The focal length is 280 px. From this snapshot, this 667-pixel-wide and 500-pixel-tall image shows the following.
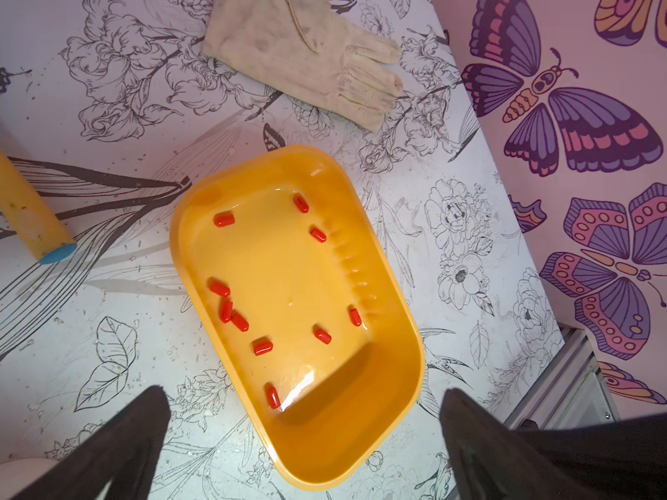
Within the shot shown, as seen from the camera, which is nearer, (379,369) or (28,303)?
(28,303)

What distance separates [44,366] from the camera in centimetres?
18.8

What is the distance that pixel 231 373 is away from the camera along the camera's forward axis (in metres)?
0.192

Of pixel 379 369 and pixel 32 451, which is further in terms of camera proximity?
pixel 379 369

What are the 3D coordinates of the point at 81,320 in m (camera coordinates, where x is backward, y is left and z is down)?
(-0.202, 0.199, 0.052)

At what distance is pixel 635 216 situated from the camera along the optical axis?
1.444 ft

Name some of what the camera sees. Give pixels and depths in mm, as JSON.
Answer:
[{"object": "yellow handle", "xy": [5, 191], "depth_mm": 172}, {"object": "yellow tray", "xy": [292, 268], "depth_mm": 291}, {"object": "beige glove", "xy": [308, 60], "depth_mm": 332}]

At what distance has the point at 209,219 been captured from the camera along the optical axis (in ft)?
0.833

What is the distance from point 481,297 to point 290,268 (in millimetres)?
302

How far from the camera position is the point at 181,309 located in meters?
0.238

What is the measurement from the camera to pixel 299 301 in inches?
11.43

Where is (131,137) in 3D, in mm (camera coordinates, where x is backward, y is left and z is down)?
(-234, 182, -95)

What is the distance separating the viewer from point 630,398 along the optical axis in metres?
0.540

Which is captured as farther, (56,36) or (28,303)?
(56,36)

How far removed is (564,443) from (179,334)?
0.250 m

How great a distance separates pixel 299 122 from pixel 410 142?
0.170 m

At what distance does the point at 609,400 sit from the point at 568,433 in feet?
2.111

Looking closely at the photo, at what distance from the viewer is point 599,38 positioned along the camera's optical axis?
39.7 cm
